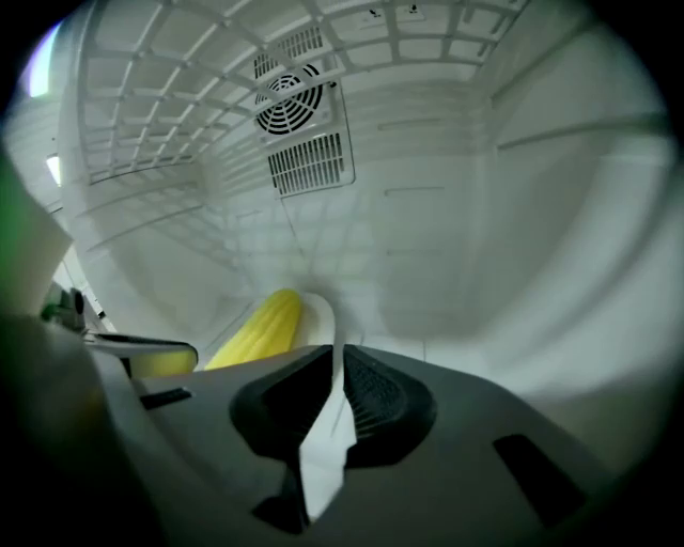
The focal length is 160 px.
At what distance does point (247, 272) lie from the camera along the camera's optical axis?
25.9 centimetres

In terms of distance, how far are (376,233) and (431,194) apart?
0.210 ft

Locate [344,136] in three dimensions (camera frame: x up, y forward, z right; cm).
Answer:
(12.6, 12.6, 0.3)

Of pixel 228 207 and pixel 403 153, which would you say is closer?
pixel 403 153

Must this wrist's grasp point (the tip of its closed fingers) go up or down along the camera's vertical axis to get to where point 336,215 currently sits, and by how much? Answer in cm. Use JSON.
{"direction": "up", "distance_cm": 11.2}

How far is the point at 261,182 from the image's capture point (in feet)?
0.569

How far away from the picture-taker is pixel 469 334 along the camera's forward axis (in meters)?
0.128

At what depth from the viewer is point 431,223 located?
0.138 meters

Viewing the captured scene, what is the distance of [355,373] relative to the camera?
91mm

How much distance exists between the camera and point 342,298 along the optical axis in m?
0.214

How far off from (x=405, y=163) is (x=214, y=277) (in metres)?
0.301

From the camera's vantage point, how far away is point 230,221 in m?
0.218

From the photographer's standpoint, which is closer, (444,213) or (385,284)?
(444,213)

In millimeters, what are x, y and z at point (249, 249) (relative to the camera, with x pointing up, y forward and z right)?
(33, 231, -143)

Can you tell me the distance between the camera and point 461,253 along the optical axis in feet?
0.450

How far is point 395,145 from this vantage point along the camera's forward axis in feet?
0.385

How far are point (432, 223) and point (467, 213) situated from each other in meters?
0.034

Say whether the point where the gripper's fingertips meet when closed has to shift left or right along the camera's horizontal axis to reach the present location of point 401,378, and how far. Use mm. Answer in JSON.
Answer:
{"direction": "right", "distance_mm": 34}

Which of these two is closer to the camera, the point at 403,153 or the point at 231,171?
the point at 403,153

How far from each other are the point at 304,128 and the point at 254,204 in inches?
4.48

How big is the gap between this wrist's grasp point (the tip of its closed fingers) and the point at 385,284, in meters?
0.104

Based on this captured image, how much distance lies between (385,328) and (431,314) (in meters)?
0.055

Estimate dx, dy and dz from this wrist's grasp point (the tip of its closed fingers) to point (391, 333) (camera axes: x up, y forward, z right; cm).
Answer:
(-1.6, 5.8, 6.2)

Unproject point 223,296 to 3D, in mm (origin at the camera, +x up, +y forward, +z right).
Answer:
(-45, 240, -201)

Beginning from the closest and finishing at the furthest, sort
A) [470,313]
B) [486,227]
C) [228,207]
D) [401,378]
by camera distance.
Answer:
1. [401,378]
2. [486,227]
3. [470,313]
4. [228,207]

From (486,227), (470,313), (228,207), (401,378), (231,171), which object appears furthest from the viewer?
(228,207)

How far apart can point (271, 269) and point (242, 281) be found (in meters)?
0.087
